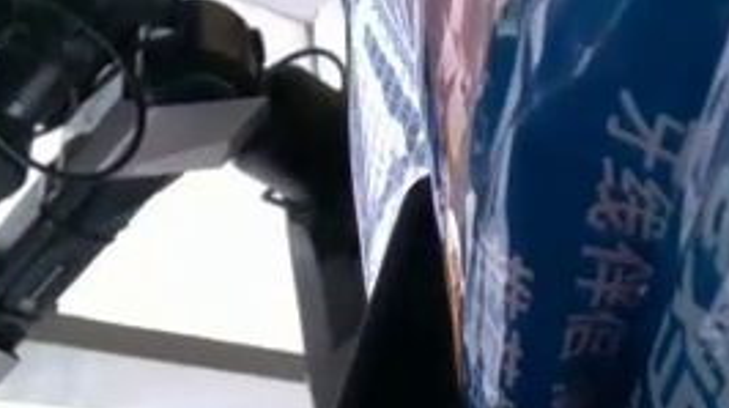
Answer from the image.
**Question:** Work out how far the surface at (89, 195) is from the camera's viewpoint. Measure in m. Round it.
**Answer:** Approx. 0.69 m.

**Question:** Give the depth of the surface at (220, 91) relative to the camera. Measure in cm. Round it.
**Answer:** Approx. 66 cm.

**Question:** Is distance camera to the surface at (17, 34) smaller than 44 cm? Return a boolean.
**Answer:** False

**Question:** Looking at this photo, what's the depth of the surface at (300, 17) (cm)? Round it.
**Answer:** Approx. 301 cm.

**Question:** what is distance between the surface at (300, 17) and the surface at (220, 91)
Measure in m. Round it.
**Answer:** Approx. 2.42 m.

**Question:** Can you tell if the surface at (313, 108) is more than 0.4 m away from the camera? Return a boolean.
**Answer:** True

